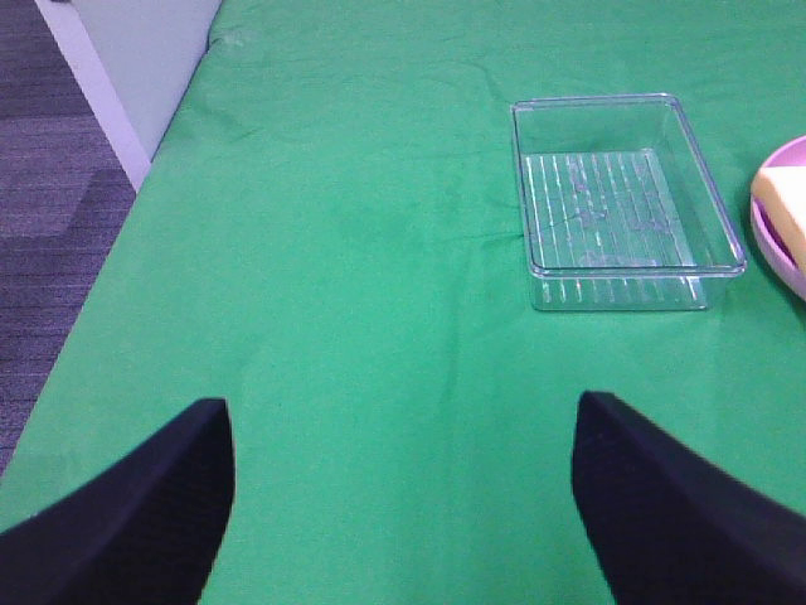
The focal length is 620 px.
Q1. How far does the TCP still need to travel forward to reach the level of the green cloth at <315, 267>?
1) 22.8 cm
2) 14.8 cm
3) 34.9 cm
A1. 3) 34.9 cm

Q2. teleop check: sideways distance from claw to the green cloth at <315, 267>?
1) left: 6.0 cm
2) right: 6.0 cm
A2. 1) left: 6.0 cm

